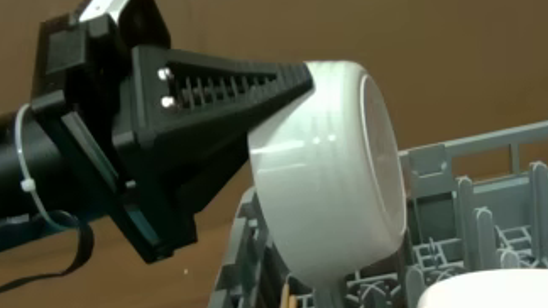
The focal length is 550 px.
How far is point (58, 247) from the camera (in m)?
0.687
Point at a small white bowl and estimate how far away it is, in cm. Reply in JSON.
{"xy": [322, 148], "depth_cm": 22.7}
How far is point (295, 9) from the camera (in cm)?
54.5
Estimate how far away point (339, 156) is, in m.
0.227
